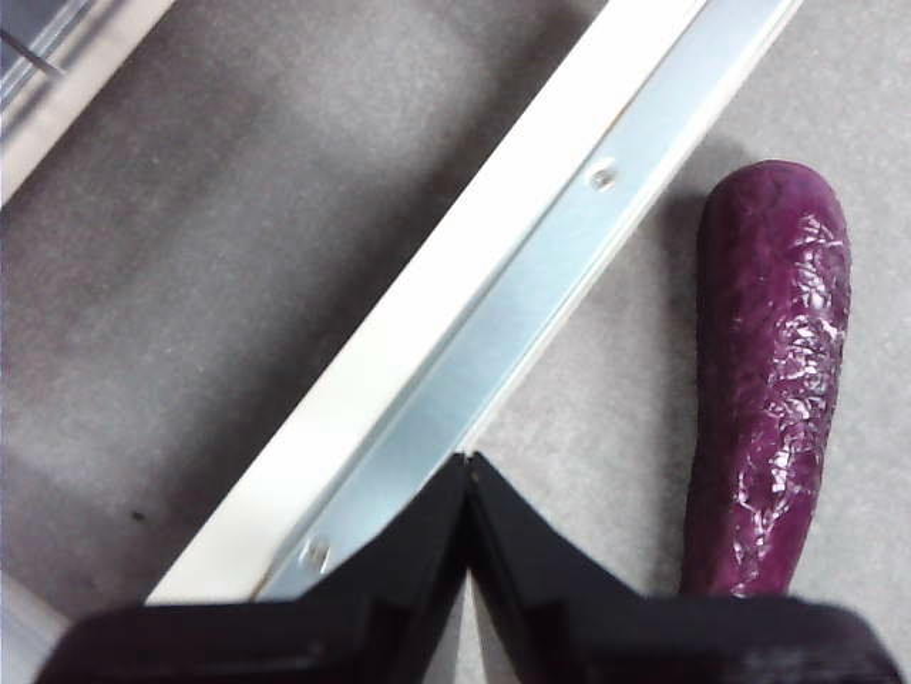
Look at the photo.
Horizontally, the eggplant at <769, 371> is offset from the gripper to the right.
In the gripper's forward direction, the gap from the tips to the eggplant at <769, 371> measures 7 centimetres.
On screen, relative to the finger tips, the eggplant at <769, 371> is higher.
